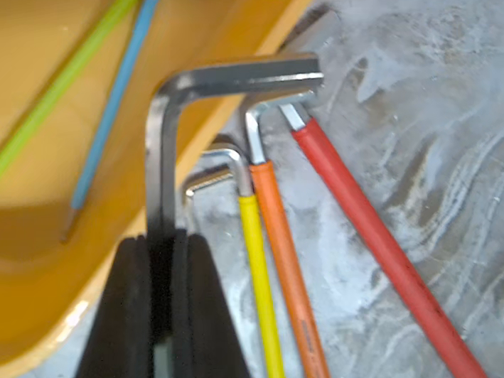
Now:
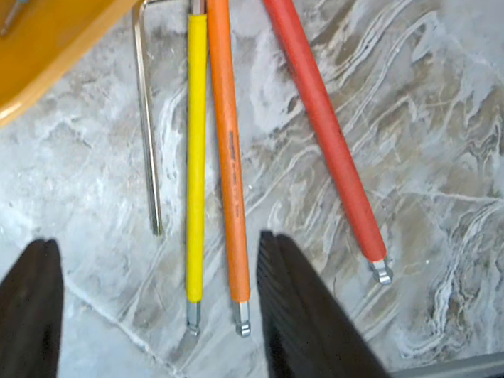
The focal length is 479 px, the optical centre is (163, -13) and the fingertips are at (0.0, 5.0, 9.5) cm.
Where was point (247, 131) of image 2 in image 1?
[327, 315]
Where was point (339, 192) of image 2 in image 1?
out of view
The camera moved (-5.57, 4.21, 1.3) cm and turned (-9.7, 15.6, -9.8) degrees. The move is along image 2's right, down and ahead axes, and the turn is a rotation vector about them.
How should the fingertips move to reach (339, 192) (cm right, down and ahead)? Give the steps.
In image 1: out of view, so can't triangulate
Depth by eye ≈ 26.8 cm
Right of the camera ≈ 9.9 cm
Down from the camera ≈ 10.7 cm
From the fingertips = (right, down, depth) - fingertips = (9.9, 10.7, 26.8) - (0.0, 5.0, 9.5) = (9.9, 5.7, 17.3) cm
Between the fingers? no
